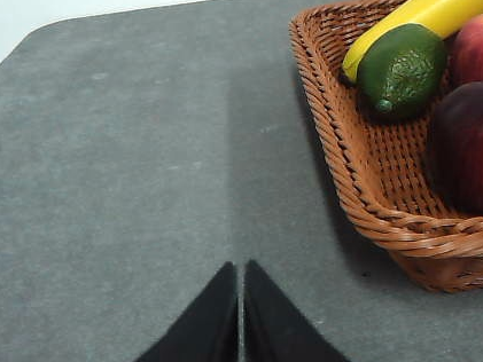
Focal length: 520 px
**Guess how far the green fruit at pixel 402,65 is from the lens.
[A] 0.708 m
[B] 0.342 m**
[B] 0.342 m

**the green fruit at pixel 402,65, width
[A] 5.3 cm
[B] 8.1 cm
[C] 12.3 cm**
[A] 5.3 cm

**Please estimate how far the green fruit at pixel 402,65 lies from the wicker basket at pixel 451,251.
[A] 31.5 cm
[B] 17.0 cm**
[B] 17.0 cm

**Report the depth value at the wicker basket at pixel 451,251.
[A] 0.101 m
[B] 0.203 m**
[B] 0.203 m

